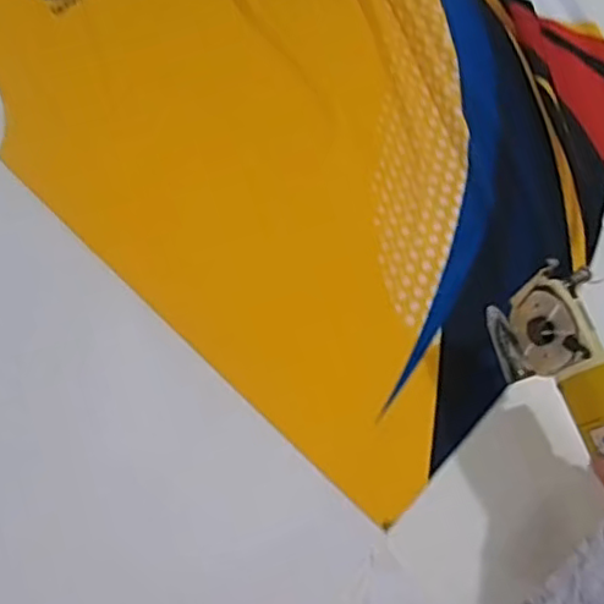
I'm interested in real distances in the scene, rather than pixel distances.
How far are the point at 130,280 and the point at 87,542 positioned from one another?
8.96 inches

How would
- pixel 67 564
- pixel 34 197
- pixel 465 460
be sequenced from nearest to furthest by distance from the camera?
1. pixel 67 564
2. pixel 465 460
3. pixel 34 197

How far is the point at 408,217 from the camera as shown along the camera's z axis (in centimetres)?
70.7

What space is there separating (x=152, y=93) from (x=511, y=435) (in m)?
0.49

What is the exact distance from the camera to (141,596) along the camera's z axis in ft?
1.85

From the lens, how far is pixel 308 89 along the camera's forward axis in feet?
2.49

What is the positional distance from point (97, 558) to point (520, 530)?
341 millimetres

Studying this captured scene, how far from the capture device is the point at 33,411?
1.926ft

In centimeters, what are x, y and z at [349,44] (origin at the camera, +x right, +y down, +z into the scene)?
(5.1, -28.0, 78.7)

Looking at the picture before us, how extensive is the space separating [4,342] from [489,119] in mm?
514

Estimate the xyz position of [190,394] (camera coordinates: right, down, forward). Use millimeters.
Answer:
(-96, 79, 621)

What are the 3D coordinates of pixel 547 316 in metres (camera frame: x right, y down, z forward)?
(0.194, 0.011, 0.575)

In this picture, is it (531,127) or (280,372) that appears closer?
(280,372)

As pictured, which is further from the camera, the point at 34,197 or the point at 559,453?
the point at 34,197

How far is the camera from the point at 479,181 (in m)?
0.72

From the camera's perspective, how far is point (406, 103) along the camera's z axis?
0.76 metres

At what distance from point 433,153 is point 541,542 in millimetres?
379

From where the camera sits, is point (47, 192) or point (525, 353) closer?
point (525, 353)

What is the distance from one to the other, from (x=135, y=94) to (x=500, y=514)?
539 mm

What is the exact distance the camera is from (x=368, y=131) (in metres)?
0.74

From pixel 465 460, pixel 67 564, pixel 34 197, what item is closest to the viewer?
pixel 67 564

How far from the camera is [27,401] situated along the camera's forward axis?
59.0 cm

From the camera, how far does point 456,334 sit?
0.66 metres
